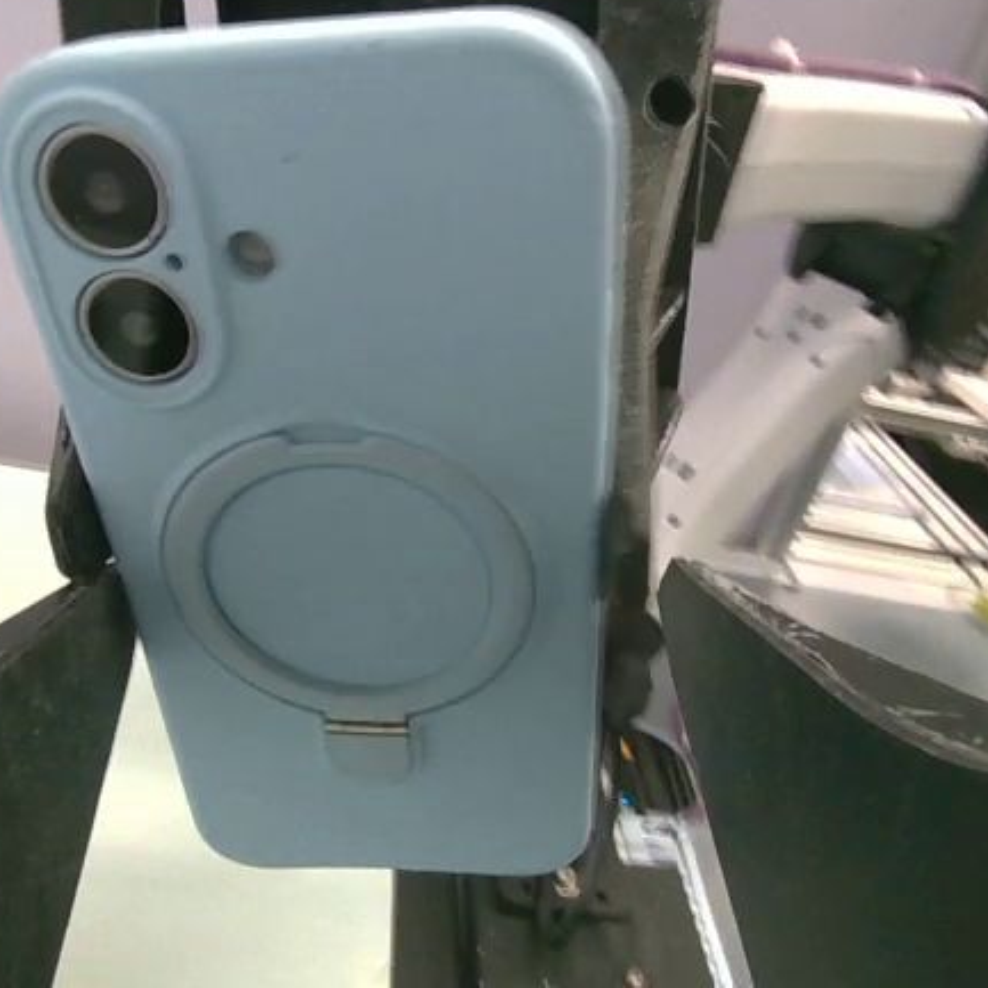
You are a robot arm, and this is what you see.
The breadth of the phone located at (320, 247) is about 7.5 cm.
